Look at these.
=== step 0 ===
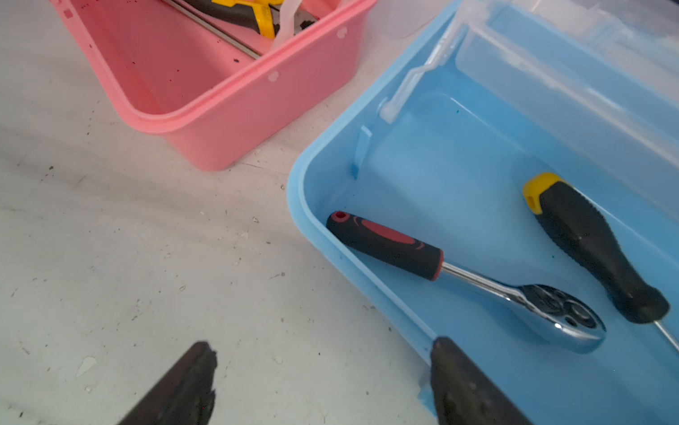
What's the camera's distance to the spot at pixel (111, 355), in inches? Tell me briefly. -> That's 6.6 inches.
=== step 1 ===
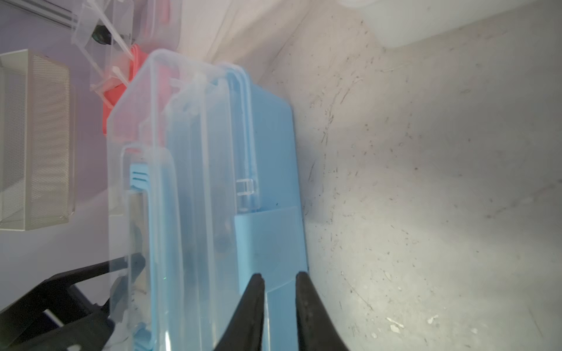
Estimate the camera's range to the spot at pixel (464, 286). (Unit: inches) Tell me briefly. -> Maybe 4.9 inches.
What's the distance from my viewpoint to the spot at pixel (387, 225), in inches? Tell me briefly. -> Approximately 6.0 inches.
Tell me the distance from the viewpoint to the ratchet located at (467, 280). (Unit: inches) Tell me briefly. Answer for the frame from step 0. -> It's roughly 7.2 inches from the lens.
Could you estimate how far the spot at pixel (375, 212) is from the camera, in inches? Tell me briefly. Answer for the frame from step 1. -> That's 6.2 inches.
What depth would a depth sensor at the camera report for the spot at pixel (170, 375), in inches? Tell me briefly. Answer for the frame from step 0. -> It's roughly 3.1 inches from the lens.
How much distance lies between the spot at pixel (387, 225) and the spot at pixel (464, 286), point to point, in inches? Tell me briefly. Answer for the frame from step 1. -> About 2.0 inches, straight-line.
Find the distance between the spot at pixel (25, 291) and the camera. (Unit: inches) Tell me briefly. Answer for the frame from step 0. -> Roughly 6.7 inches from the viewpoint.
